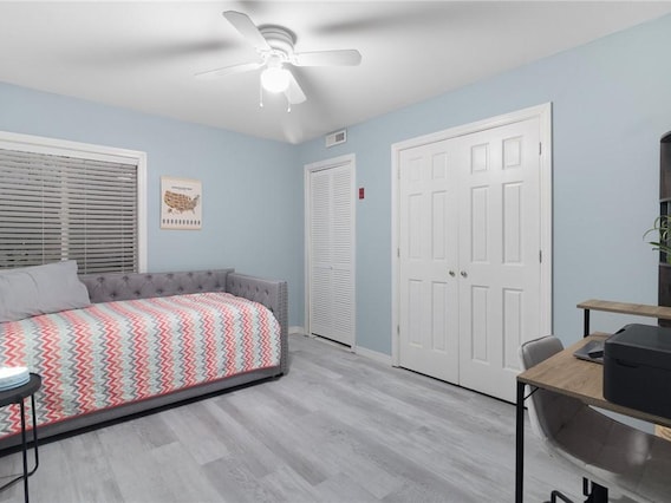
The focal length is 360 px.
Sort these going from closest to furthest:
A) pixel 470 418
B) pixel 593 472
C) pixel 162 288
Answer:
pixel 593 472
pixel 470 418
pixel 162 288

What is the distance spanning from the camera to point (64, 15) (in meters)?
1.94

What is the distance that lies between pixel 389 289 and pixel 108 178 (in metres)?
2.80

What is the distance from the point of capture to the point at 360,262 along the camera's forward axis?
150 inches

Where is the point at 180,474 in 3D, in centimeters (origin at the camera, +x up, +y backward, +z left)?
(-112, -182, 79)

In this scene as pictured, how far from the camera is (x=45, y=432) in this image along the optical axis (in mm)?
2088

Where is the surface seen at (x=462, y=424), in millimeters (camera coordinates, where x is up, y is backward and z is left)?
(-1110, -2339, -813)

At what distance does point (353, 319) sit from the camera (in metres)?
3.88

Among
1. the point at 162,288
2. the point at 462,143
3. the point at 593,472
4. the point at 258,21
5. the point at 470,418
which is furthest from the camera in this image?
the point at 162,288

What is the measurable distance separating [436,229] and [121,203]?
2897 mm

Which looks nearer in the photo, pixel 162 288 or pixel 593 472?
pixel 593 472

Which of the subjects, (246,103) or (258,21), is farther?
(246,103)

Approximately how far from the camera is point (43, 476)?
179 cm

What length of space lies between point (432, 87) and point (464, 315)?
1.84m

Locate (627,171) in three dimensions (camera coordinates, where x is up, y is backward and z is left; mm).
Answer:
(459, -2115, -1683)

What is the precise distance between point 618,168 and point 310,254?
3.12 metres

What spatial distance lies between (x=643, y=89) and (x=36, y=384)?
3.50 m

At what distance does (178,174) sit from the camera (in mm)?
3674

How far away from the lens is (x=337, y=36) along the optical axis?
7.10ft

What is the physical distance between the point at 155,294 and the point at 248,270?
1080 millimetres

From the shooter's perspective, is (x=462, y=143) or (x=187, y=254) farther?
(x=187, y=254)

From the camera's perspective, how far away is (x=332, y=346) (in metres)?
4.09

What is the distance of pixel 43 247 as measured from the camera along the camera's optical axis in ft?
9.79
